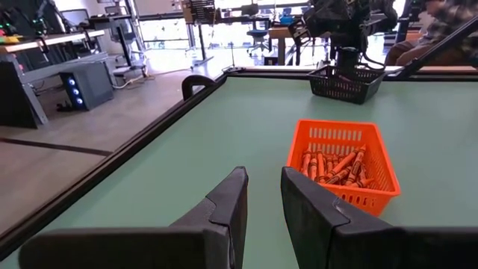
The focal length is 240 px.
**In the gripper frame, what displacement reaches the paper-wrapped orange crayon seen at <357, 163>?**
Right: 0.150 m / down: 0.093 m / forward: 0.204 m.

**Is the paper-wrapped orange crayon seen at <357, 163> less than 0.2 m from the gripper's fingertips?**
No.

